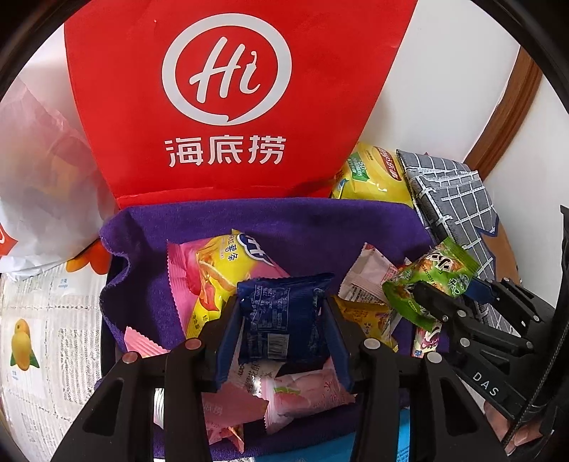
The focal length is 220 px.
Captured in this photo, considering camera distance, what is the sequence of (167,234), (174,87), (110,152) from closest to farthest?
(174,87) < (110,152) < (167,234)

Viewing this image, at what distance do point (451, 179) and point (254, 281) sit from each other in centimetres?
37.4

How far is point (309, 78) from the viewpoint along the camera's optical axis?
11.3 cm

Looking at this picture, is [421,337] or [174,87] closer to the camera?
[174,87]

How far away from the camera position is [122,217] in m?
0.162

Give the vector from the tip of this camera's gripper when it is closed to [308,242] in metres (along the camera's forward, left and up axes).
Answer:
(0.092, -0.028, 0.039)

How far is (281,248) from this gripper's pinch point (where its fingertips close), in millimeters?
90

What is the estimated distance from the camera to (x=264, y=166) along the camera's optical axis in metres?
0.174

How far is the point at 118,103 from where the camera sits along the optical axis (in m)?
0.093

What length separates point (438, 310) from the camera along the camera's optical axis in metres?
0.118

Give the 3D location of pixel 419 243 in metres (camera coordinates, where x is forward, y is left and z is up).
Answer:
(0.221, -0.164, 0.004)

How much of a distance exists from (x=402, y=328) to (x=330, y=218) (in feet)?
0.457

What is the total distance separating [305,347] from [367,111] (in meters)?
0.175

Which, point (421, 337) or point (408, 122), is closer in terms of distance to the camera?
point (421, 337)

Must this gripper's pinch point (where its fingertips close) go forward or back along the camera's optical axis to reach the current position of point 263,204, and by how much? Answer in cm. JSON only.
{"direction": "forward", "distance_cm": 7.2}

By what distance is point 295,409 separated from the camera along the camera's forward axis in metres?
0.117

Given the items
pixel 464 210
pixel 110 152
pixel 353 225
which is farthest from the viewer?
pixel 464 210

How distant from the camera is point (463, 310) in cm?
10.0

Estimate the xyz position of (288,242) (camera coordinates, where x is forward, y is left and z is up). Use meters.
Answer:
(0.219, -0.008, 0.004)

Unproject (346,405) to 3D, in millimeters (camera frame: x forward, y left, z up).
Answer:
(137, -53, -127)

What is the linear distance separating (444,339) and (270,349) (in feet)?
0.633

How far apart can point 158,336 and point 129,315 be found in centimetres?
3.0

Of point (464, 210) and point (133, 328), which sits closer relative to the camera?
point (133, 328)

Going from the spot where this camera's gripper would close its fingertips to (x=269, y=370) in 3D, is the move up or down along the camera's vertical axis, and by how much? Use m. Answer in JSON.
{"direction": "down", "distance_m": 0.042}

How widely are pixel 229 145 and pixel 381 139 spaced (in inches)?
10.90

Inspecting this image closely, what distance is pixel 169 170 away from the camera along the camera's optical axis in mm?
156

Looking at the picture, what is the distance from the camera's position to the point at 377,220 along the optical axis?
23.7 centimetres
